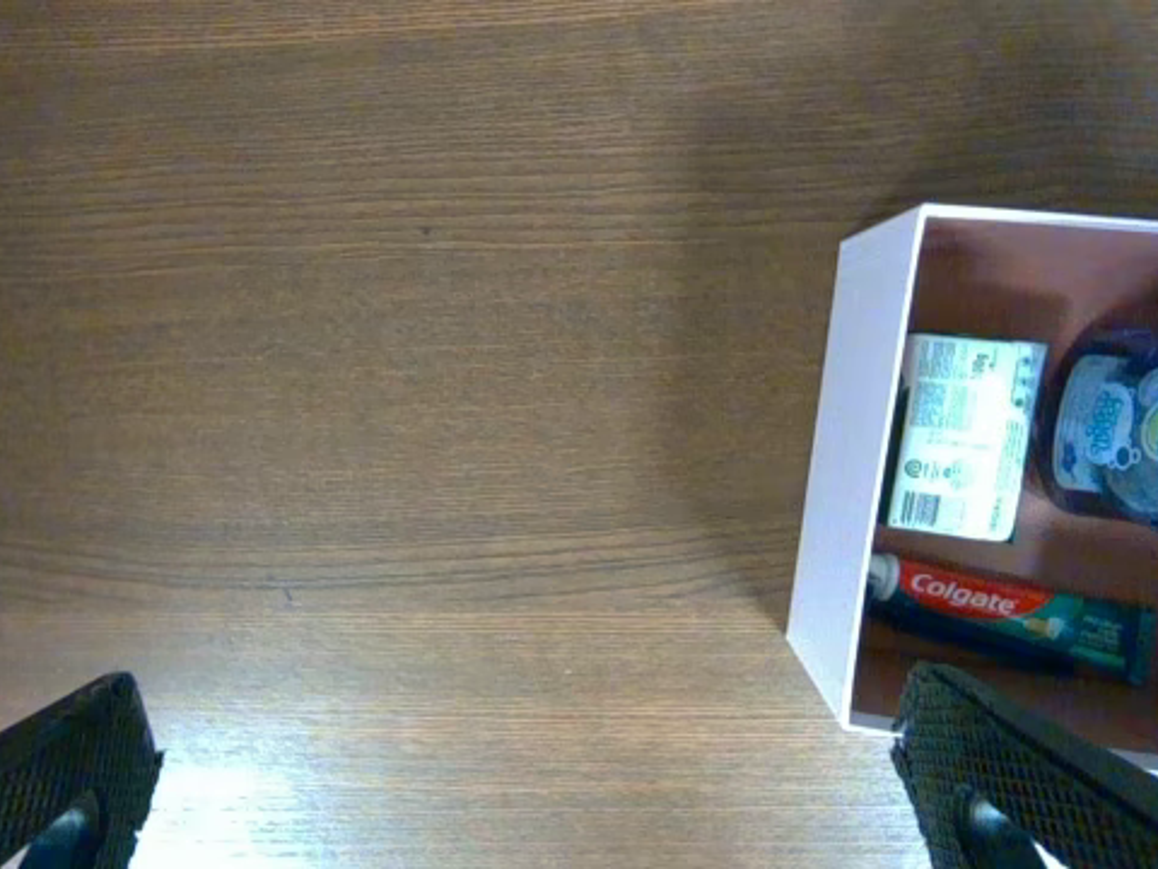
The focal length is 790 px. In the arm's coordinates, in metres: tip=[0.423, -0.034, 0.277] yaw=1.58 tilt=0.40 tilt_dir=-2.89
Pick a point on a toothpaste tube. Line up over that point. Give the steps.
Toothpaste tube: at (1050, 628)
Going straight down, the gripper lands at: (594, 465)
Gap right in the image: about 0.206 m
Gap up in the image: about -0.068 m
Image right, in the arm's axes = (cos(yaw), sin(yaw)) = (cos(1.58), sin(1.58)) = (-0.009, 1.000)
Image up, in the arm's axes = (-sin(yaw), cos(yaw)) = (-1.000, -0.009)
Move = gap right * image right + gap up * image up = 0.206 * (-0.009, 1.000) + (-0.068) * (-1.000, -0.009) = (0.066, 0.207) m
Goal = tip + move = (0.423, -0.034) + (0.066, 0.207) = (0.489, 0.173) m
Distance to move = sqrt(0.066^2 + 0.207^2) = 0.217 m
Lined up before the move (within 0.02 m)? 0.217 >= 0.02, so no
